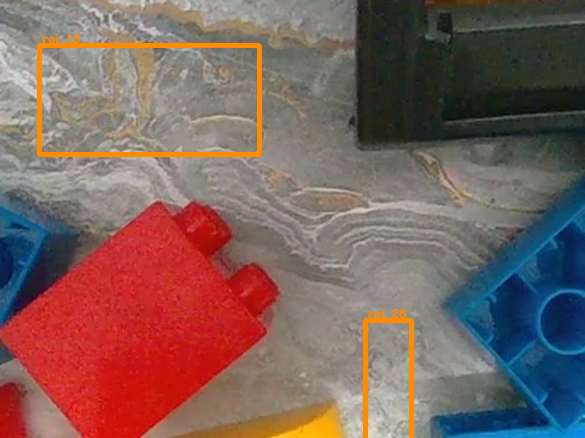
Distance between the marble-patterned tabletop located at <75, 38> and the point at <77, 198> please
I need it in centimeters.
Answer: Roughly 3.6cm
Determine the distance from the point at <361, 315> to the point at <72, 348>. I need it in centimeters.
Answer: Roughly 6.3cm
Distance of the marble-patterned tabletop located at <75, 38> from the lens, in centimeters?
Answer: Roughly 15.5cm
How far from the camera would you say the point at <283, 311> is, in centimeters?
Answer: Roughly 15.2cm
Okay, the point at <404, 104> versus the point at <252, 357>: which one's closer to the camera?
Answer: The point at <404, 104>
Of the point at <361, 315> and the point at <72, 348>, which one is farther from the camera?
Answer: The point at <361, 315>
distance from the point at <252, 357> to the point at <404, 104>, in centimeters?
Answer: Roughly 6.9cm
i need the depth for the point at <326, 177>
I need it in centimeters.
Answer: Roughly 15.3cm
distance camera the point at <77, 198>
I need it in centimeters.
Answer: Roughly 15.4cm
